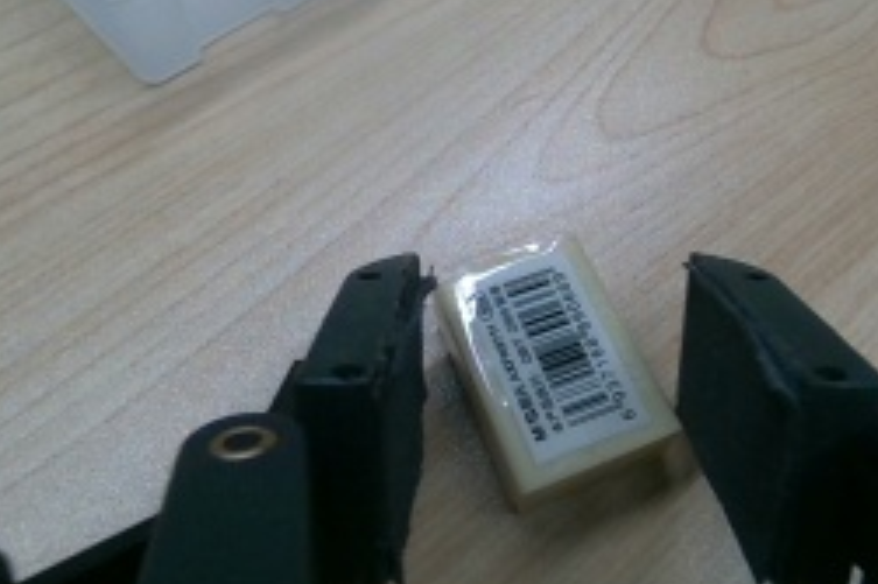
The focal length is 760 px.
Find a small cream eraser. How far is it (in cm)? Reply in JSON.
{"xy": [575, 414], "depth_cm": 10.2}
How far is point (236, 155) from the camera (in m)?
0.13
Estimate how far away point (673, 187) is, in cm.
13.2
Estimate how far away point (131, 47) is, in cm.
13.2
